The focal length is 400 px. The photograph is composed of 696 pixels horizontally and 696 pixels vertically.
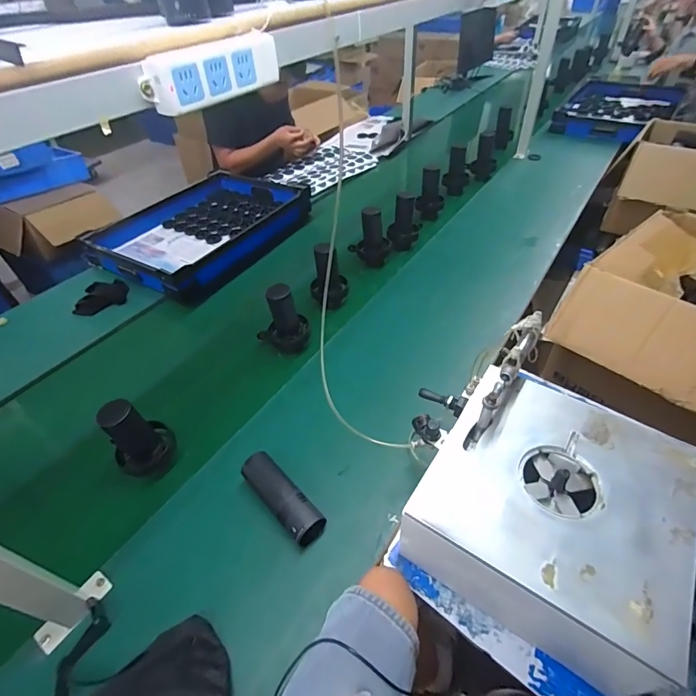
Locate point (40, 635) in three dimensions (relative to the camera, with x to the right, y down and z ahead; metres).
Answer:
(-0.428, 0.400, 0.554)

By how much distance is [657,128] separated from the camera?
1.636 metres

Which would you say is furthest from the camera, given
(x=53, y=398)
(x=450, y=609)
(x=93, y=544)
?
(x=53, y=398)

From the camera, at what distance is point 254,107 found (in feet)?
5.358

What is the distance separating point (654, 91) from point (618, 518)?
8.513 feet

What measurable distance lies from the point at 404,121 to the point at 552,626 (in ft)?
6.612

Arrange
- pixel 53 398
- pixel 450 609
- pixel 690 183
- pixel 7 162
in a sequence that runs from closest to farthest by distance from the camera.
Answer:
pixel 450 609 < pixel 53 398 < pixel 690 183 < pixel 7 162

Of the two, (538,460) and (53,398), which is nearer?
(538,460)

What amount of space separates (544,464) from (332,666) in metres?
0.375

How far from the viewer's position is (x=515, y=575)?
0.462 metres

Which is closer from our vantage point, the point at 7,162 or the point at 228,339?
the point at 228,339

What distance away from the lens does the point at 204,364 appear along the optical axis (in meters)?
0.938

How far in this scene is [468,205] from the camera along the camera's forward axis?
55.83 inches

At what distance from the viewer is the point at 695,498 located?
508 millimetres

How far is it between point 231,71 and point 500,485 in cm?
61.5

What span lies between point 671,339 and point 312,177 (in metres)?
1.345

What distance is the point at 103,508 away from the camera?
26.97 inches

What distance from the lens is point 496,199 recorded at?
1430 millimetres

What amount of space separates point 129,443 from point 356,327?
53.7 centimetres

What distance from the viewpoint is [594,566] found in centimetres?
46.0

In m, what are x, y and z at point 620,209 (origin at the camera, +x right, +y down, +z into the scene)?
(1.036, -0.525, 1.522)

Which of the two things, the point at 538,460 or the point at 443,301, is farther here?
the point at 443,301

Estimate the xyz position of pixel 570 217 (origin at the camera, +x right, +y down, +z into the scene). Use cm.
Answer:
(72.8, -42.8, 130.9)
